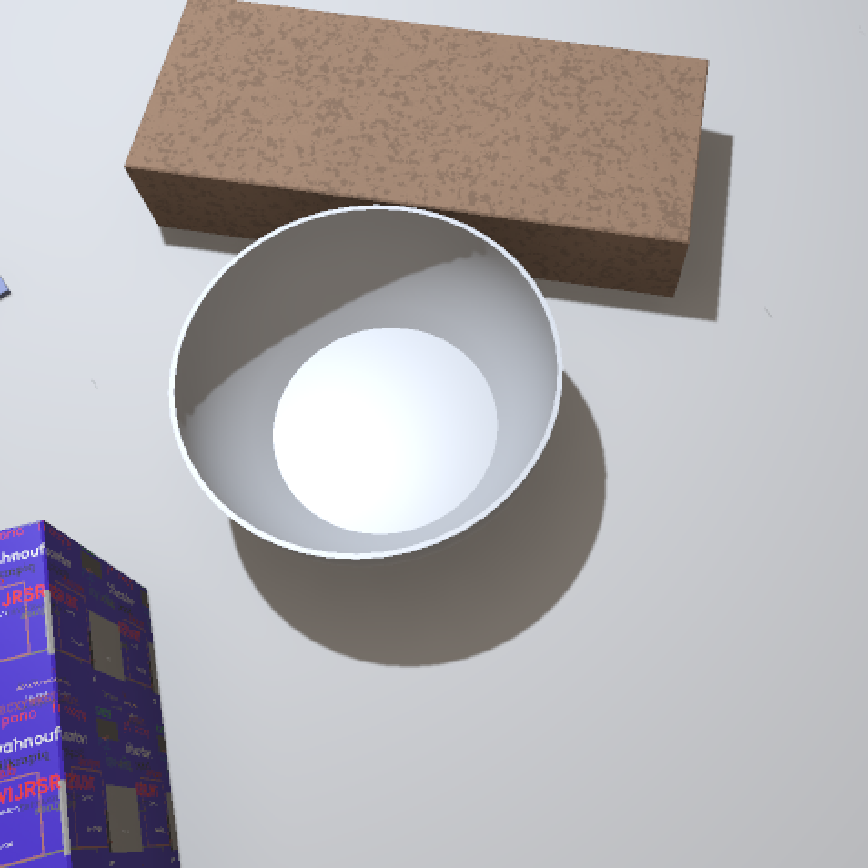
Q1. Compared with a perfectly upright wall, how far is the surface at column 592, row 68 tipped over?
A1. 90°

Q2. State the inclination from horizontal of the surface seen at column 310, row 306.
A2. 58°

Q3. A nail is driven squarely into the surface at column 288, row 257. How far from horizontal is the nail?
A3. 11°

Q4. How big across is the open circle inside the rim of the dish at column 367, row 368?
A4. 137 millimeters

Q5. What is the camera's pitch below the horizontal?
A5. 67°

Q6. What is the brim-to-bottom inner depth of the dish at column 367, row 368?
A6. 53 millimeters

